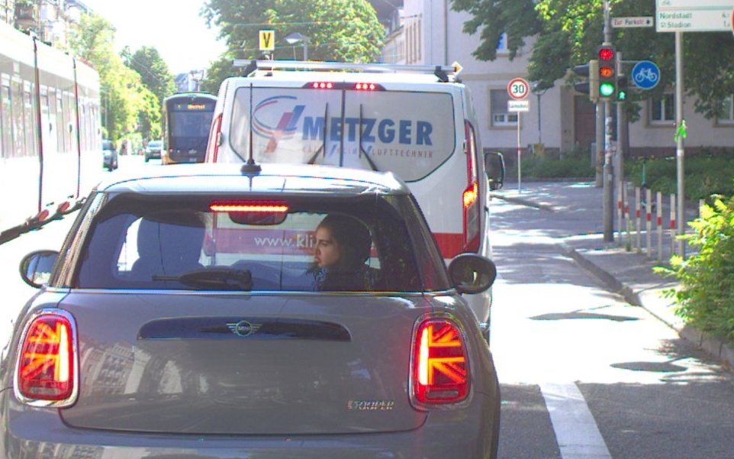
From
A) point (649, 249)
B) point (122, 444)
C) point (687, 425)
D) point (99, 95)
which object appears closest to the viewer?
point (122, 444)

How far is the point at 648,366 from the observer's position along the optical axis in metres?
18.9

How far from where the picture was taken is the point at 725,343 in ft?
68.9

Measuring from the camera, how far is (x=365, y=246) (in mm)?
9321

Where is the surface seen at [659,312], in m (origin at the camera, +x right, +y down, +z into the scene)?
(2.90, 0.82, 25.94)

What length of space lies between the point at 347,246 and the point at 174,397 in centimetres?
115

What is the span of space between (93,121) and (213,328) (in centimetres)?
4457

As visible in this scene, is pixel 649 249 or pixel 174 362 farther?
pixel 649 249

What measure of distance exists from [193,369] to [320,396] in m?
0.41

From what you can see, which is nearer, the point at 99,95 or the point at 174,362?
the point at 174,362

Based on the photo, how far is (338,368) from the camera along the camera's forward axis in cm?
834

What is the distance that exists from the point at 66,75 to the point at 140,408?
36.7m

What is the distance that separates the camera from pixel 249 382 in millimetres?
8249

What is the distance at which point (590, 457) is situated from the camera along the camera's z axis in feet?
43.3

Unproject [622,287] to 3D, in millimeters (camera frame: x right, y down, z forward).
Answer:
(2869, 643, 29444)

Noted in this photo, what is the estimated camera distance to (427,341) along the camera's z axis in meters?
8.36

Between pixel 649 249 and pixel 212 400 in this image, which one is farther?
pixel 649 249

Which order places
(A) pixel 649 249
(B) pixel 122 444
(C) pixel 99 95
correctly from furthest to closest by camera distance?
1. (C) pixel 99 95
2. (A) pixel 649 249
3. (B) pixel 122 444

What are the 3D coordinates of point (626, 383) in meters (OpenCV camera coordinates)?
(1.75, 1.03, 17.69)

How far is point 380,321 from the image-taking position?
8387mm

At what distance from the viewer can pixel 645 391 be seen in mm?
16973

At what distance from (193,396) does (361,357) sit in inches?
22.2

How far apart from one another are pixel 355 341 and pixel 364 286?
203 millimetres
